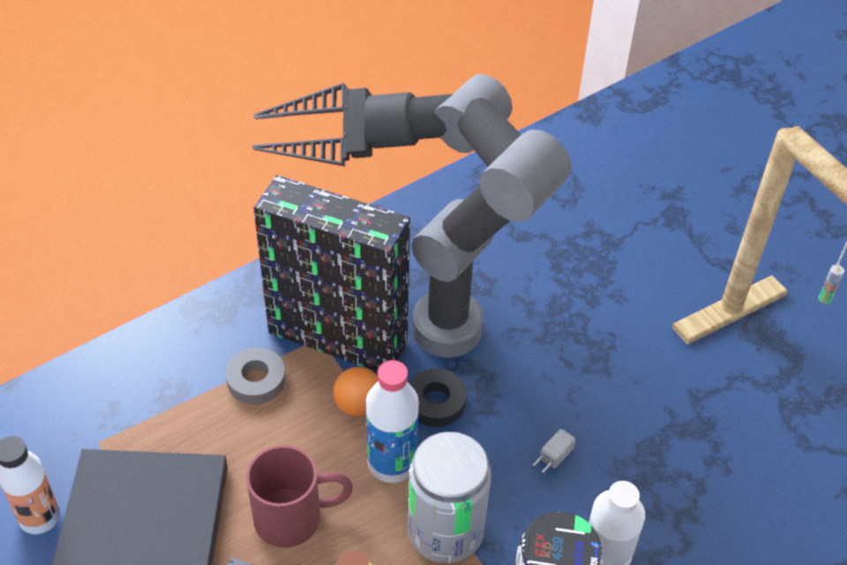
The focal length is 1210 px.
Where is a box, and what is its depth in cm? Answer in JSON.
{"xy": [333, 272], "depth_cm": 133.9}
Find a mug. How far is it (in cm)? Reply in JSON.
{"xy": [285, 485], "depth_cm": 133.1}
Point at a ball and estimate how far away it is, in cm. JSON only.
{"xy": [354, 390], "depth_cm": 136.6}
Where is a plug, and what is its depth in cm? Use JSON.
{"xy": [556, 449], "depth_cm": 135.8}
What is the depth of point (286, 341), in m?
1.475
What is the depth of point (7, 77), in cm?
294.4
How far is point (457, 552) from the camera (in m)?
1.266
